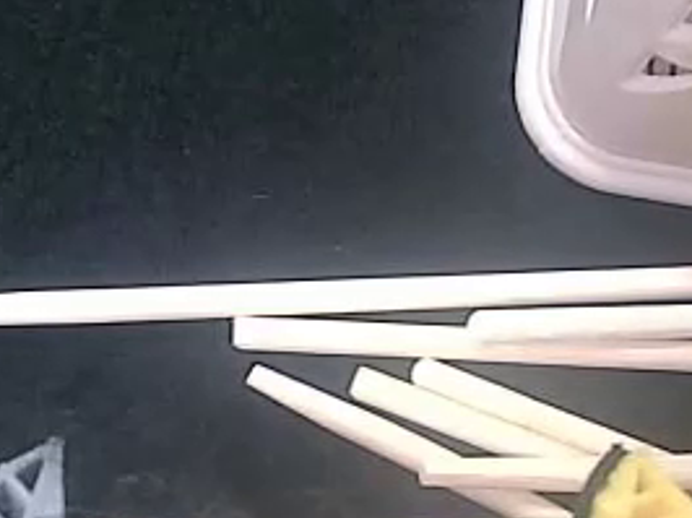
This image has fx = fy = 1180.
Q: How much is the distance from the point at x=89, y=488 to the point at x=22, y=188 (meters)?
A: 0.053 meters
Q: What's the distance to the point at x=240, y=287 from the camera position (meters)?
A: 0.201 meters
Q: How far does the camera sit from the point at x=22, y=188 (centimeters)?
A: 20.1 centimeters
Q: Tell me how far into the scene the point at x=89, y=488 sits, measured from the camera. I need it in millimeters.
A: 186 millimeters
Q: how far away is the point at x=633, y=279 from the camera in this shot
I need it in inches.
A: 8.4 inches
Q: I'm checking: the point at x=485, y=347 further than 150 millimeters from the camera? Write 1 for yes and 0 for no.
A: 1
